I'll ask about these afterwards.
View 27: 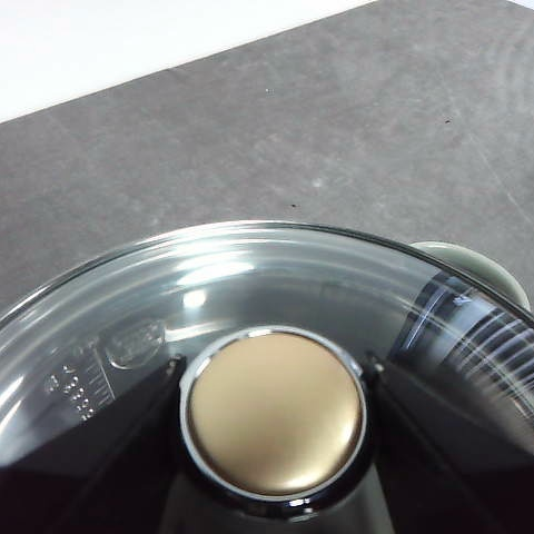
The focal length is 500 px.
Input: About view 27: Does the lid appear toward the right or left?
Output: Right
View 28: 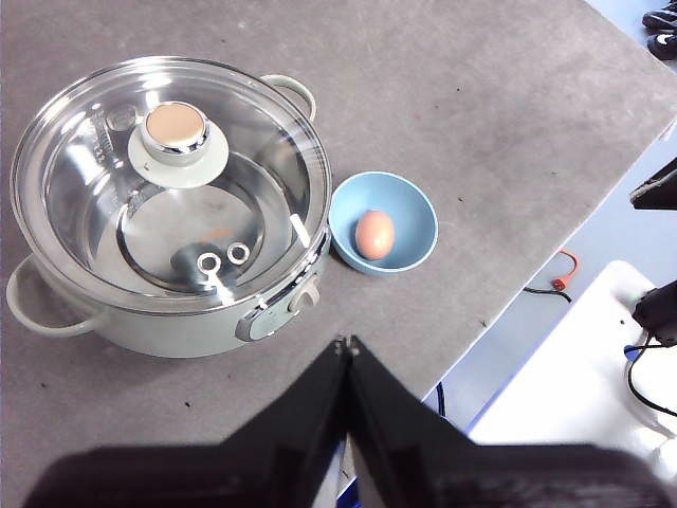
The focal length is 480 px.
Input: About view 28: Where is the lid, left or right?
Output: Left
